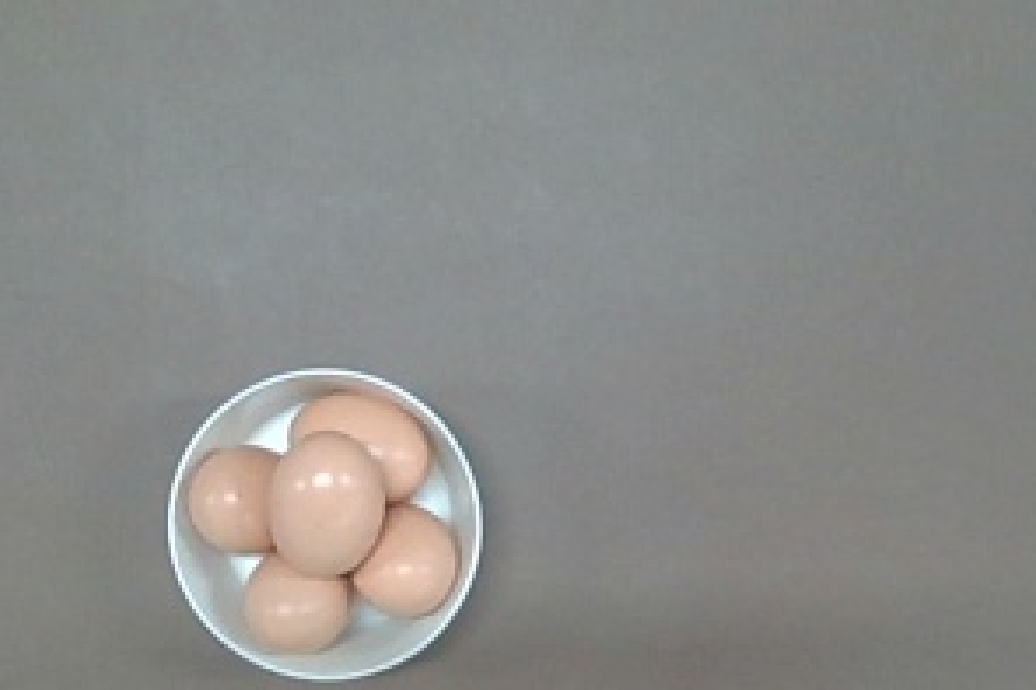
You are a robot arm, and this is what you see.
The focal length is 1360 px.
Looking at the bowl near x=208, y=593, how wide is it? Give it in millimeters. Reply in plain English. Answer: The true width of the bowl near x=208, y=593 is 122 millimeters.
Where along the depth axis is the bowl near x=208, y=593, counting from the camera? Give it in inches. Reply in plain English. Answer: In this image, the depth of the bowl near x=208, y=593 is roughly 20.7 inches.
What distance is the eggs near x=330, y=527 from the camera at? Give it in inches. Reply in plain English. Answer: From where the picture was taken, the eggs near x=330, y=527 is about 19.9 inches away.
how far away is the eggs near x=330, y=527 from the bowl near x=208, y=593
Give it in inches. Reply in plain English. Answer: The Euclidean distance from the bowl near x=208, y=593 to the eggs near x=330, y=527 measures 2.3 inches.
